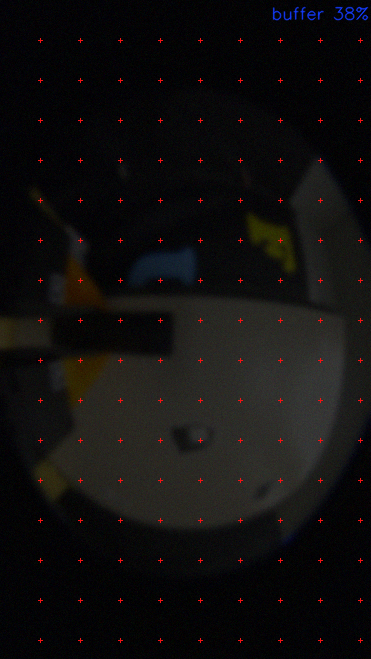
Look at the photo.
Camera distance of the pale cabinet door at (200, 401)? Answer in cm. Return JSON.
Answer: {"answer_cm": 14.3}
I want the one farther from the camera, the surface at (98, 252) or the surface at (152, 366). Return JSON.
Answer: {"answer": "surface at (98, 252)"}
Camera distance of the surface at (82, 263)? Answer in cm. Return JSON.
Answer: {"answer_cm": 35.1}
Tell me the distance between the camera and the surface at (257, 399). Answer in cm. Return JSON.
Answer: {"answer_cm": 13.9}
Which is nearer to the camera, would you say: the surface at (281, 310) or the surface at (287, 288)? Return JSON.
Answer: {"answer": "surface at (281, 310)"}
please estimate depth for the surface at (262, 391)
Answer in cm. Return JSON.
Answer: {"answer_cm": 14.0}
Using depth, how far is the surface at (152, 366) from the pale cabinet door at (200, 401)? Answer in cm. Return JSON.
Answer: {"answer_cm": 6.0}
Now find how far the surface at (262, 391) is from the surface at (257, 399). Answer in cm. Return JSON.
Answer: {"answer_cm": 0.9}
